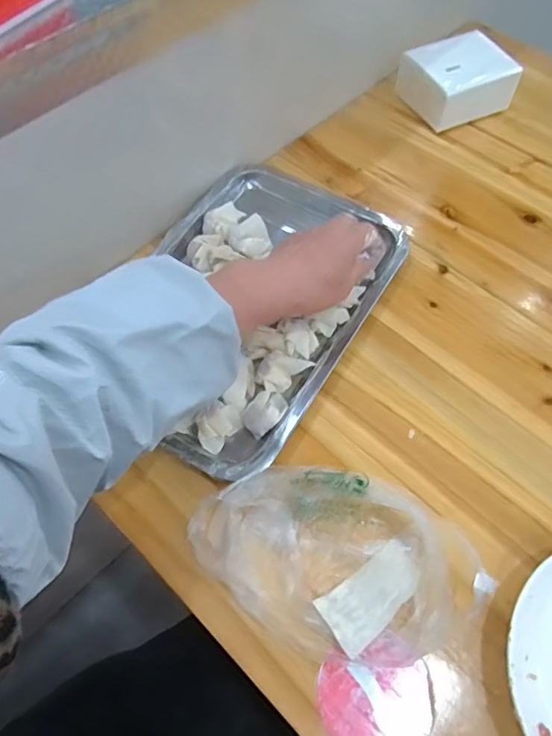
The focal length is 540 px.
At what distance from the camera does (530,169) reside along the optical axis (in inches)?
23.53

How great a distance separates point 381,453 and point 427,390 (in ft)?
0.234

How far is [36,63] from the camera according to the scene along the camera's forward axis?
0.351 metres

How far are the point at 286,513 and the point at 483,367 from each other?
21.7 cm

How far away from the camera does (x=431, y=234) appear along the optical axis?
54.4cm

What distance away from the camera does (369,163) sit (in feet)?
1.962

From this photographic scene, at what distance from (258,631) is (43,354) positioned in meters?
0.228

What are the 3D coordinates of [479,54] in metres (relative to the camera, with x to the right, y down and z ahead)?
(0.231, -0.356, 0.615)

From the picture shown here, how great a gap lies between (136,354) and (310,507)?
18.6cm

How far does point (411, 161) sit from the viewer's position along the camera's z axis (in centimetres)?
59.9

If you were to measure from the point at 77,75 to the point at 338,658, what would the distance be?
1.441 ft

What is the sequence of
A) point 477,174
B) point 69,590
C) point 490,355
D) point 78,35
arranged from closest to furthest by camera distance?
point 78,35 → point 490,355 → point 477,174 → point 69,590

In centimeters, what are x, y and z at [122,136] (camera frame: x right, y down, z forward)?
(-12.5, -18.9, 44.1)

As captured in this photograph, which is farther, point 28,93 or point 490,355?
point 490,355

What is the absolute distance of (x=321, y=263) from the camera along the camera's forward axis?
1.390 ft

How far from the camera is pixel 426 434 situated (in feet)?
1.452

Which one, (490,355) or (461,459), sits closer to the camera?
(461,459)

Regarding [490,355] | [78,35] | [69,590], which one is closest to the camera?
[78,35]

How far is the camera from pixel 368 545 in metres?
0.400

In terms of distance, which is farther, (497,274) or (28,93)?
(497,274)

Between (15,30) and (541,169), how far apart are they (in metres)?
0.526

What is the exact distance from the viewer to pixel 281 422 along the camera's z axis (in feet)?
1.424

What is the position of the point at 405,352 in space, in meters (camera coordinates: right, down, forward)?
(0.115, -0.014, 0.479)
